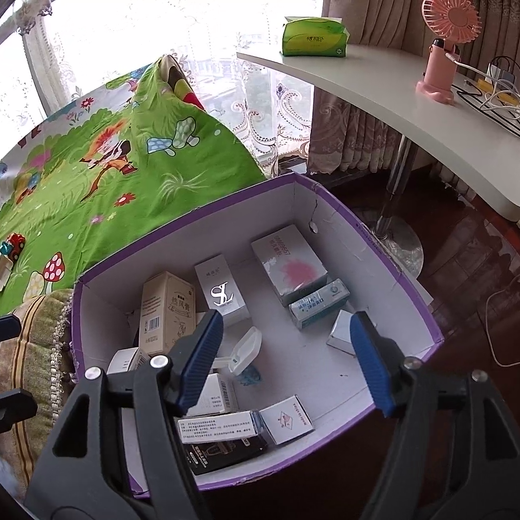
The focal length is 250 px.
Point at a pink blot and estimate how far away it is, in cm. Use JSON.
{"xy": [304, 272], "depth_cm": 29.6}
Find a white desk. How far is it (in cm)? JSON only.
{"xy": [423, 116], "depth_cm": 21.5}
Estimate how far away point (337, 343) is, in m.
0.26
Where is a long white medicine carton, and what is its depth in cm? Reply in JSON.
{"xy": [217, 427], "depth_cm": 16.8}
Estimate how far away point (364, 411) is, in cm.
14.7
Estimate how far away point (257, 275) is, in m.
0.33
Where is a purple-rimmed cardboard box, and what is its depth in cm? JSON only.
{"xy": [187, 217], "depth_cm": 25.0}
